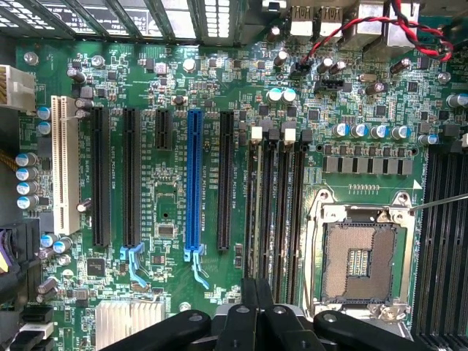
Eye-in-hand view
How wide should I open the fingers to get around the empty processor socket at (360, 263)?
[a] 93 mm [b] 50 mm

b

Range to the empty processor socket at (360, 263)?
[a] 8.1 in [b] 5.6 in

a

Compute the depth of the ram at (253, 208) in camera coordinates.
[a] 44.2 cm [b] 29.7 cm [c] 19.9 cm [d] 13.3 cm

c

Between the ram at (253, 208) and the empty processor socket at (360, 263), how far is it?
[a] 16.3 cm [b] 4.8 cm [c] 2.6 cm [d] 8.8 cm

d

